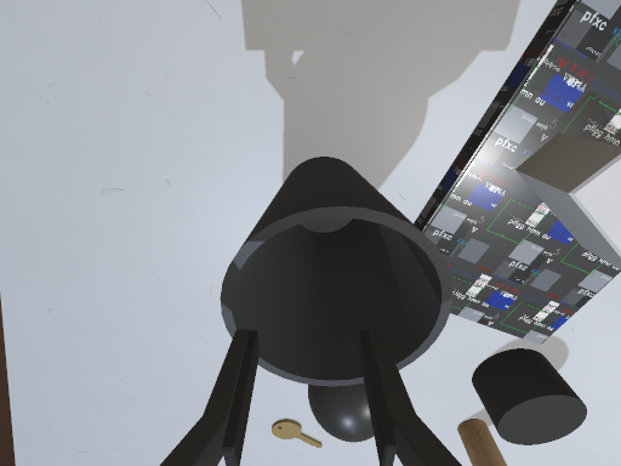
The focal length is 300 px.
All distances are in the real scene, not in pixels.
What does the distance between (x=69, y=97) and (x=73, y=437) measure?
305 mm

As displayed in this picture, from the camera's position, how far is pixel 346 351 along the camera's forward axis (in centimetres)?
10.7

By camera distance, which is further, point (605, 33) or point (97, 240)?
point (97, 240)

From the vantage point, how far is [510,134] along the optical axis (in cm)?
13.7

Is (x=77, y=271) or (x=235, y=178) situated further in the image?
(x=77, y=271)

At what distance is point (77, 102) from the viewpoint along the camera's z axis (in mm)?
143

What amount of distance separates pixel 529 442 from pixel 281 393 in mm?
184

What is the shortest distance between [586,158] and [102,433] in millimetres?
399

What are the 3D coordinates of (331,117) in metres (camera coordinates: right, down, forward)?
(0.010, -0.057, 0.146)

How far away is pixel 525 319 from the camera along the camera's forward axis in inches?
7.46

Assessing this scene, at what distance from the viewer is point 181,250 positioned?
0.595ft

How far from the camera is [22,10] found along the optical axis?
126mm

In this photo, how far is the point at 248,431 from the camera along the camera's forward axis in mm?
270

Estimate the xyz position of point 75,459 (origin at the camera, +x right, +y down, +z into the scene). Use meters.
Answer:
(-0.231, 0.223, 0.292)

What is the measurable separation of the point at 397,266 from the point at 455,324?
0.425 ft

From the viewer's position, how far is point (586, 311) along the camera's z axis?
204 mm

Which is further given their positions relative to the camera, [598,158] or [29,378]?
[29,378]
